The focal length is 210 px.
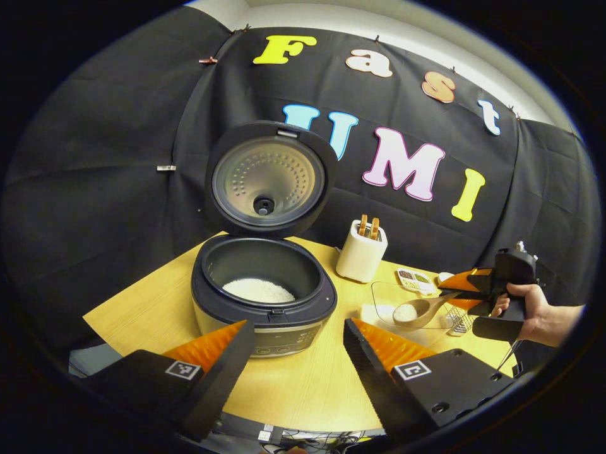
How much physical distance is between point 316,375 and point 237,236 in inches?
13.17

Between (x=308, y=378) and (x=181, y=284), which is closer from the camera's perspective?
(x=308, y=378)

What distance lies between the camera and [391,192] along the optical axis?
2.580ft

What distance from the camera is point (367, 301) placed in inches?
20.08

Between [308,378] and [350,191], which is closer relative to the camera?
[308,378]

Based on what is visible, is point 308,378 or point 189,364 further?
point 308,378

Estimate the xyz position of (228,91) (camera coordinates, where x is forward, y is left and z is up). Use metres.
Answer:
(0.703, 0.351, 0.735)

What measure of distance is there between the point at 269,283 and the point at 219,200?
225 millimetres

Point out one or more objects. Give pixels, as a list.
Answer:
- clear rice container (401,300)
- rice cooker (262,302)

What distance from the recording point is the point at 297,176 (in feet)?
1.146

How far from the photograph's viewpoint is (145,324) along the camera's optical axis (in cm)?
24.6

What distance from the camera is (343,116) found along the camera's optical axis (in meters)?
0.725

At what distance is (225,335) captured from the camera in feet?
0.358

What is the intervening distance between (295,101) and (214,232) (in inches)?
30.92

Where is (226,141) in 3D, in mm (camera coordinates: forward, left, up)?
(263, 113, 147)

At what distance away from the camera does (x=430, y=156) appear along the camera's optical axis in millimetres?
723

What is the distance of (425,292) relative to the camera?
1.878 ft

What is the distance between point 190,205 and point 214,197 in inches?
24.98
